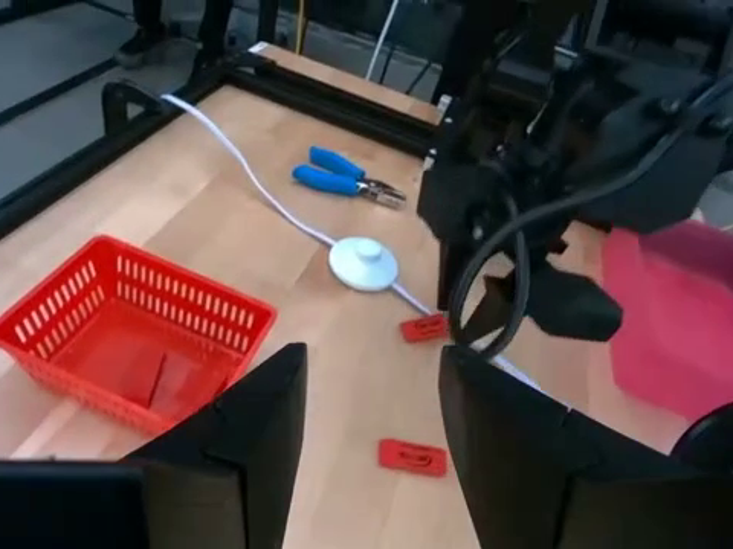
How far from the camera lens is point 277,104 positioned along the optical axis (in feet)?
2.311

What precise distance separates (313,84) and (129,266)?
1.559 feet

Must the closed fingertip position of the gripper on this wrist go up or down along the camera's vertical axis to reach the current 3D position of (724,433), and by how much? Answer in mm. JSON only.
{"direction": "down", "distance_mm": 73}

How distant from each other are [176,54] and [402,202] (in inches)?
105.02

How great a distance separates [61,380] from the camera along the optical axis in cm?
29.0

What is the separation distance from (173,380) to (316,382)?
11.1 cm

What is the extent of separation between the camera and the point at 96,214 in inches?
17.96

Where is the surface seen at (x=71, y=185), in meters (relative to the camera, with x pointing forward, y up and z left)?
(0.465, 0.089, 0.293)

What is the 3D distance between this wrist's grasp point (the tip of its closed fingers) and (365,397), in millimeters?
300

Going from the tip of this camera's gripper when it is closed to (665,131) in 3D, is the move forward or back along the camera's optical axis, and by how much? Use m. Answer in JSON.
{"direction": "forward", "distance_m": 0.138}

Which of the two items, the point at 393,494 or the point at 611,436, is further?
the point at 393,494

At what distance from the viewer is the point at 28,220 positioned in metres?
0.426

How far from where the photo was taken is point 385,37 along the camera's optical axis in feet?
10.182

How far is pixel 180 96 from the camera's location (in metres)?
0.618

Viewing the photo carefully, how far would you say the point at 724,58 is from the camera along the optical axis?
25.6cm

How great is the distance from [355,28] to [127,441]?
130.39 inches

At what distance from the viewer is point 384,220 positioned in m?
0.575

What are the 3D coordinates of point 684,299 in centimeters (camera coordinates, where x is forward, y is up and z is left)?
(62.1, -3.0, -38.0)

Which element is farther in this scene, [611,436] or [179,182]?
[179,182]

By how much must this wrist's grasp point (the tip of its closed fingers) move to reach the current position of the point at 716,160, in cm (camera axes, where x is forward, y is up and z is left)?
(13.9, 7.4, -16.6)

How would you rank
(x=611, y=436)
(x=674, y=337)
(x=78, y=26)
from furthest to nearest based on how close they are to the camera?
(x=78, y=26) → (x=674, y=337) → (x=611, y=436)

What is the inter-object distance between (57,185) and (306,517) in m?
0.380

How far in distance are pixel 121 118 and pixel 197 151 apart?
0.108 meters

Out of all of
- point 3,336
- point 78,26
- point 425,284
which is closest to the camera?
point 3,336

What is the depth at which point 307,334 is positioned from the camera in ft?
1.399

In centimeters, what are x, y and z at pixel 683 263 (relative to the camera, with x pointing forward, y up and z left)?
(65.8, 1.4, -40.0)

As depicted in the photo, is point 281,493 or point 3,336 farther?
point 3,336
